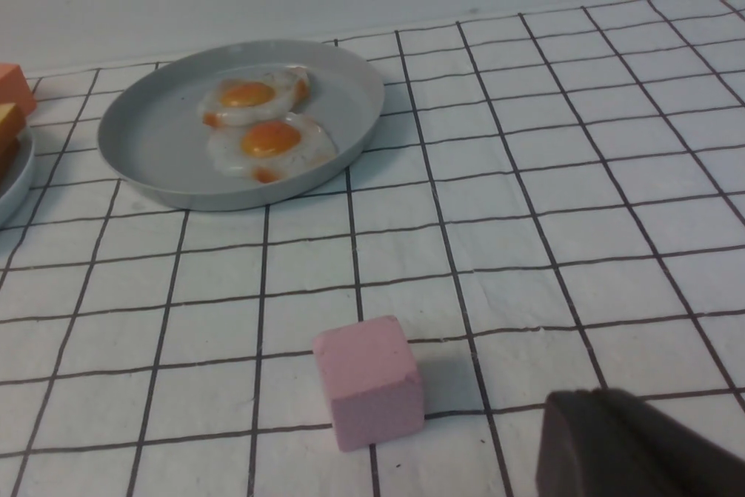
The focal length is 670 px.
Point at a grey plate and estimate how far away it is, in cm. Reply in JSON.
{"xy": [154, 132], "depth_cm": 46.8}
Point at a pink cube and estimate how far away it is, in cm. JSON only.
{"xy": [371, 378], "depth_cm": 24.5}
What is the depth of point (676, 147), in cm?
38.6
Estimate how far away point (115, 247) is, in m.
0.381
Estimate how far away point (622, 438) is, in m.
0.085
